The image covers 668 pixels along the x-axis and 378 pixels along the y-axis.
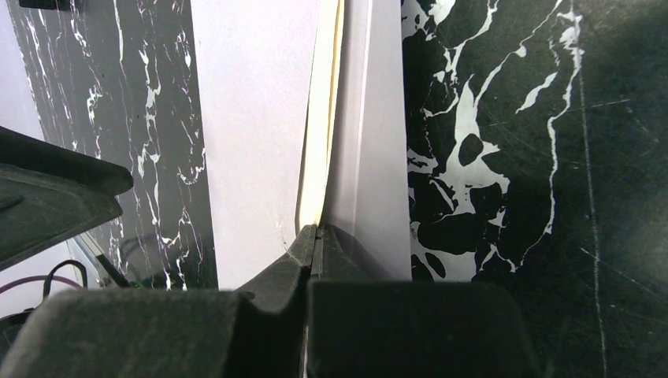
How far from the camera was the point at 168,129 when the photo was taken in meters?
0.230

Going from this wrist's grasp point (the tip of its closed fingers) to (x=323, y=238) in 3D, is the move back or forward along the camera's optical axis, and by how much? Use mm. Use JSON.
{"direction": "back", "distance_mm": 25}

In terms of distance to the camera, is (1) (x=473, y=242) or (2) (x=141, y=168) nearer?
(1) (x=473, y=242)

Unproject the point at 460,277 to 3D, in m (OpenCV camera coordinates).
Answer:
(0.043, 0.029, 0.116)

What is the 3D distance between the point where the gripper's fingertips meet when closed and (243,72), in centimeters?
8.3

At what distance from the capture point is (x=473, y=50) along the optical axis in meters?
0.095

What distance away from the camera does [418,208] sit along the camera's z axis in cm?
12.0

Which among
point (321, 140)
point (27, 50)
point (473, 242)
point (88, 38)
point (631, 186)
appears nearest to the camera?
point (631, 186)

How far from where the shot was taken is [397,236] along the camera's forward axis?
0.411 ft

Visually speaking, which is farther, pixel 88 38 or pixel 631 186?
pixel 88 38

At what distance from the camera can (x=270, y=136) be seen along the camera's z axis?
160mm

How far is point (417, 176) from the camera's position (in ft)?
0.383

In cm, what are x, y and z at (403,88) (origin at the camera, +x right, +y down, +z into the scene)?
(2.3, -3.4, 11.1)

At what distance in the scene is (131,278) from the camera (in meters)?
0.397

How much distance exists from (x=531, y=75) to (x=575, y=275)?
0.056 m

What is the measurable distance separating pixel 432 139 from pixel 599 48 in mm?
47

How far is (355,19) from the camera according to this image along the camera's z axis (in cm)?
11.4

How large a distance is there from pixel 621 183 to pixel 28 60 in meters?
0.613

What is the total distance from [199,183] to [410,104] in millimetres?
159

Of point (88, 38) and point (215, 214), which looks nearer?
point (215, 214)

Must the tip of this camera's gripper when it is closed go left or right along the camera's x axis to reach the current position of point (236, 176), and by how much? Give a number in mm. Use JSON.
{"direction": "left", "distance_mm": 46}

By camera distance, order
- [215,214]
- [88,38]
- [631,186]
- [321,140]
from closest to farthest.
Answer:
1. [631,186]
2. [321,140]
3. [215,214]
4. [88,38]

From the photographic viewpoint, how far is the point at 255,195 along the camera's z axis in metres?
0.181

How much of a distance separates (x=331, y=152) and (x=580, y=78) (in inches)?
3.22

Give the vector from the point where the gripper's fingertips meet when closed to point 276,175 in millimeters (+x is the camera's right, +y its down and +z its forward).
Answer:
(-20, -26, 15)

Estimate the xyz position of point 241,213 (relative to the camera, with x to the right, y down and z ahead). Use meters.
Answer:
(-0.053, 0.012, 0.196)

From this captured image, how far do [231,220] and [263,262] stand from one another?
0.111 ft
